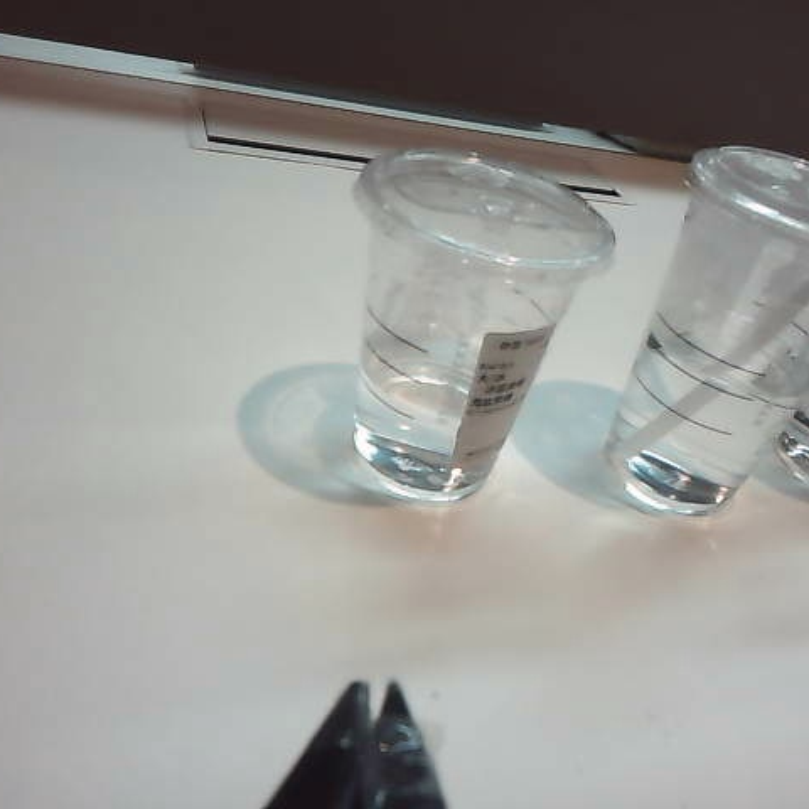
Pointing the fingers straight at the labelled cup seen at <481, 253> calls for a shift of 2 cm to the right and 0 cm up.
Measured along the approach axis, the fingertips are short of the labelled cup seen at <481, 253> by 18 cm.
